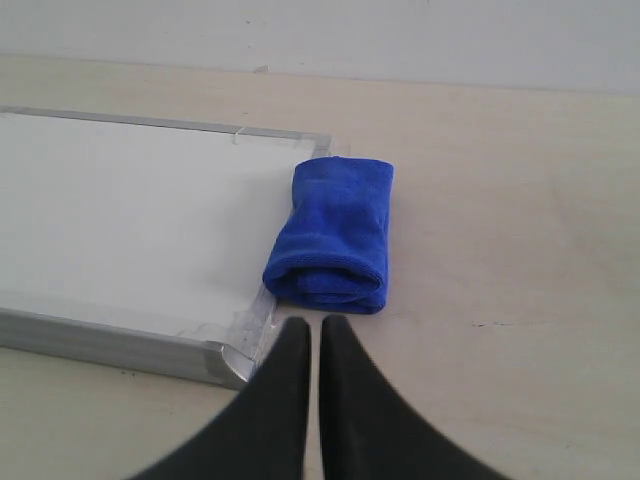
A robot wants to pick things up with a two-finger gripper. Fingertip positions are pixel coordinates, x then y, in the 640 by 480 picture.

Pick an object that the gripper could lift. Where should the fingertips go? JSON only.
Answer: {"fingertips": [[283, 217], [395, 229]]}

